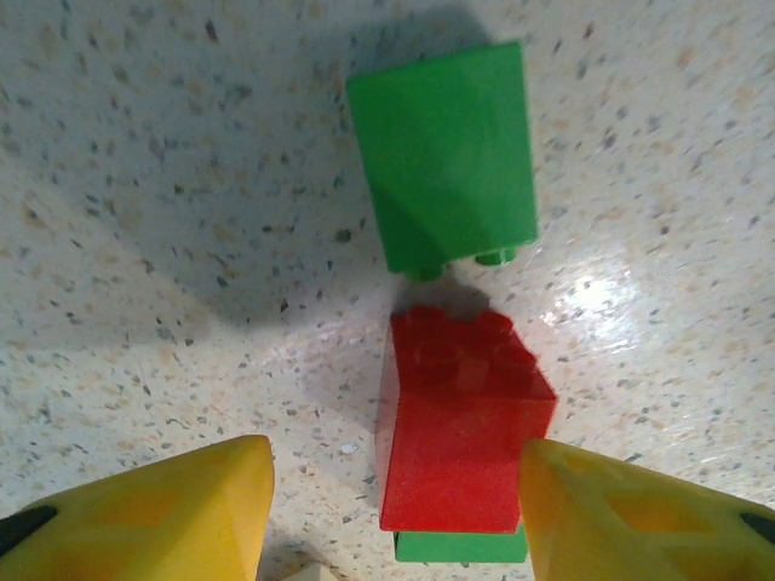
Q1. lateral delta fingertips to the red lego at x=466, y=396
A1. right by 1.4 cm

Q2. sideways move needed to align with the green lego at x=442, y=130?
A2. right by 0.8 cm

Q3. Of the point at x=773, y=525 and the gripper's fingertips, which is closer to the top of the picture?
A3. the gripper's fingertips

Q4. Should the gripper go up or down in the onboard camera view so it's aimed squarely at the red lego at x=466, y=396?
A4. up

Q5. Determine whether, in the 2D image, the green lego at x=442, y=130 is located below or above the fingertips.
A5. above

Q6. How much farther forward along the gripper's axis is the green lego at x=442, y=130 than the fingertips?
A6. approximately 2.3 cm

